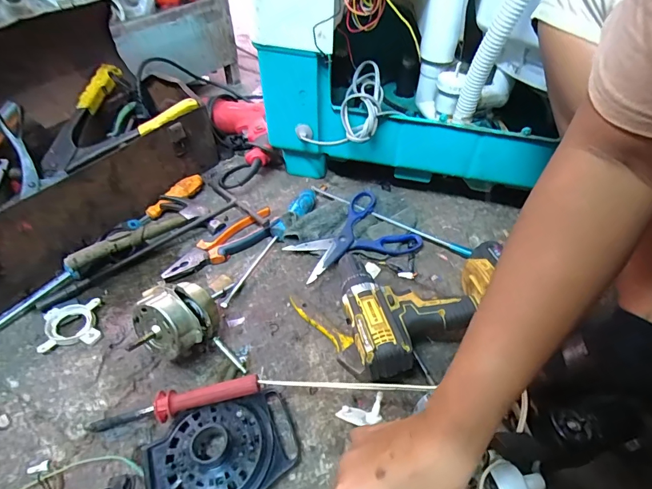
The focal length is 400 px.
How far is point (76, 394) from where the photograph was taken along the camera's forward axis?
0.463 m

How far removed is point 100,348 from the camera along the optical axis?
50.2 centimetres

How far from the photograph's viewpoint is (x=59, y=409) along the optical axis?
0.453 m

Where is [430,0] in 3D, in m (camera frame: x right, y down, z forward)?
(0.153, -0.355, 0.572)

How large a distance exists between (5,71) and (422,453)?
712 millimetres

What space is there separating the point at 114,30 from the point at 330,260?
0.535 metres

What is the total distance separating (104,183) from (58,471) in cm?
35.9

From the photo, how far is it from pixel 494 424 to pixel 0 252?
0.573 meters

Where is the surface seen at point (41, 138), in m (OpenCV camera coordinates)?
(-0.430, -0.161, 0.636)

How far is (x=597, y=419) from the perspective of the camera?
39.5 centimetres

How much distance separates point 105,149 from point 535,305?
60.9 centimetres

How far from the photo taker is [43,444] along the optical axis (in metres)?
0.433

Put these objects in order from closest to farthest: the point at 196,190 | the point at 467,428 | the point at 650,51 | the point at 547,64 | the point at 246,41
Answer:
the point at 650,51, the point at 467,428, the point at 547,64, the point at 196,190, the point at 246,41

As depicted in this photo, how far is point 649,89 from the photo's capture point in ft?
0.697

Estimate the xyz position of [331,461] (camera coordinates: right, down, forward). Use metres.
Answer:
(0.007, 0.229, 0.425)

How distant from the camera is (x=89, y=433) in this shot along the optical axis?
1.443 feet

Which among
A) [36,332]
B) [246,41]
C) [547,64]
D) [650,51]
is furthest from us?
[246,41]

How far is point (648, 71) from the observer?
0.208 metres

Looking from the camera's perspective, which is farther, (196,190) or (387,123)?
(196,190)

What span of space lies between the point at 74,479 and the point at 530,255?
18.43 inches

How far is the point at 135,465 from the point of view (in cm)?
41.4

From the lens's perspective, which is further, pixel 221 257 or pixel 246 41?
pixel 246 41

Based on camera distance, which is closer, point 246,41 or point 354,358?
point 354,358
